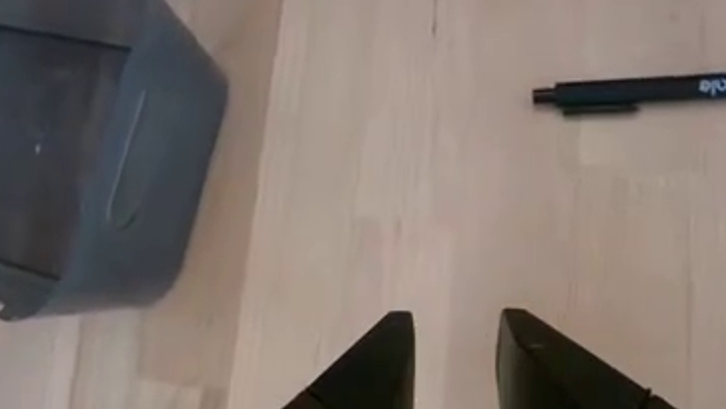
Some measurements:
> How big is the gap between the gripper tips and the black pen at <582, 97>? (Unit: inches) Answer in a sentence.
The gap between the jaw tips and the black pen at <582, 97> is about 7.4 inches.
